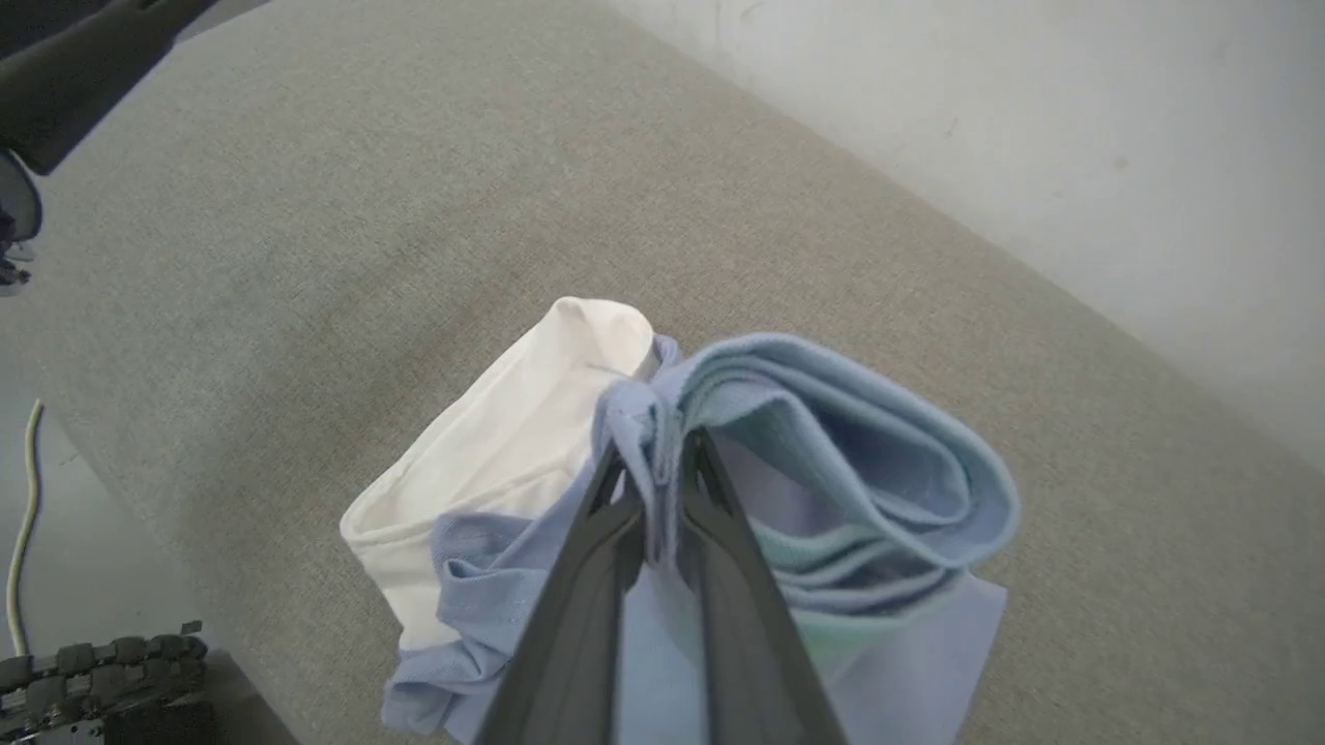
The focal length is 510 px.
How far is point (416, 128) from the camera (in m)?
0.343
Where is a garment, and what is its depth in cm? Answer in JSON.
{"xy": [494, 458], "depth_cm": 24.6}
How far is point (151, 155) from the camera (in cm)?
32.9
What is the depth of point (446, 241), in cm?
30.0
